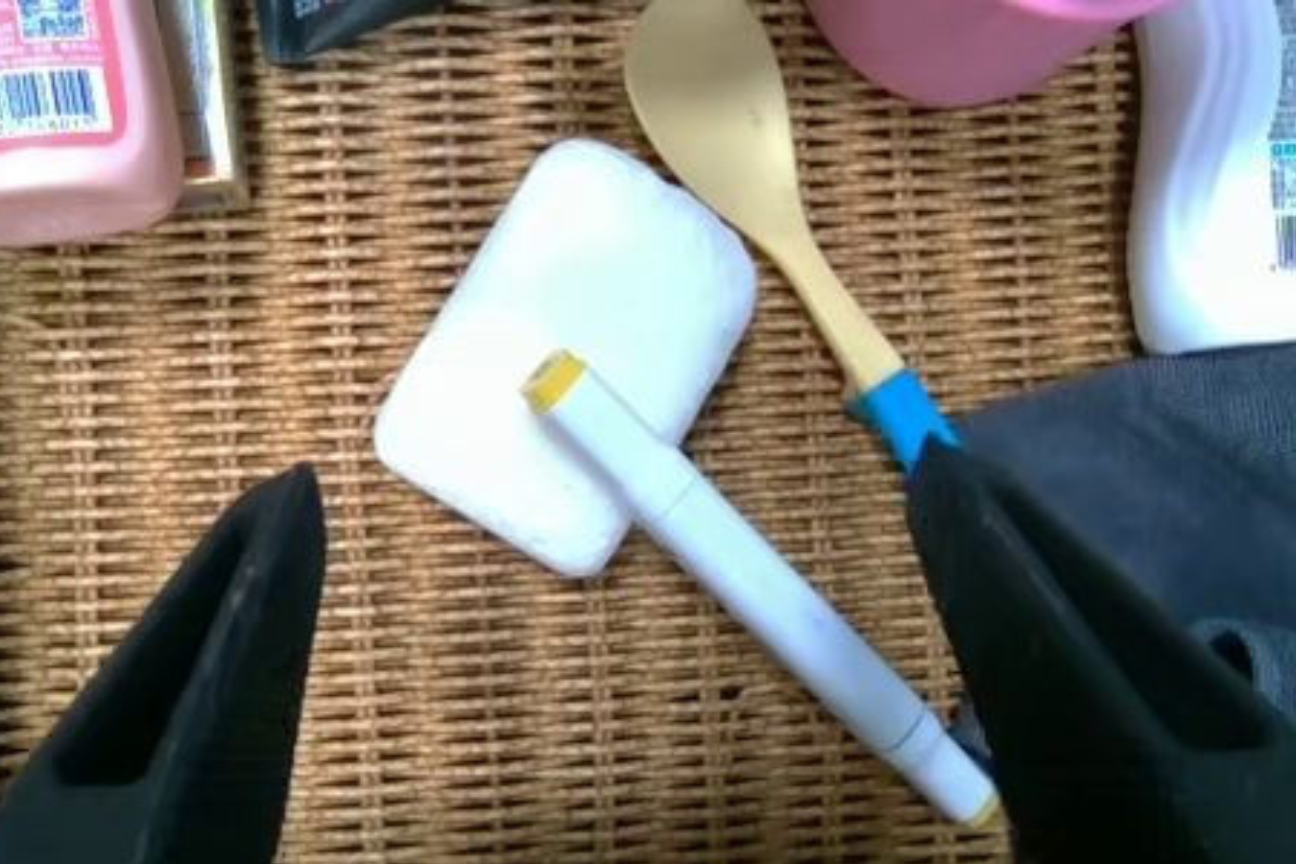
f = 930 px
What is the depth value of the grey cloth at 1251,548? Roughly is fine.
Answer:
About 22 cm.
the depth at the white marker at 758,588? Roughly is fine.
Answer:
Looks like 20 cm.
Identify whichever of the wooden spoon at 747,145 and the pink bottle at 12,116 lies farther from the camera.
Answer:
The wooden spoon, it's more distant.
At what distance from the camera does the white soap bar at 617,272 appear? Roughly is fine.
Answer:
The depth is 20 cm.
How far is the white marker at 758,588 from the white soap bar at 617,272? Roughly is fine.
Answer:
I get 7 cm.
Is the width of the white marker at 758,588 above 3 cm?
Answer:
no
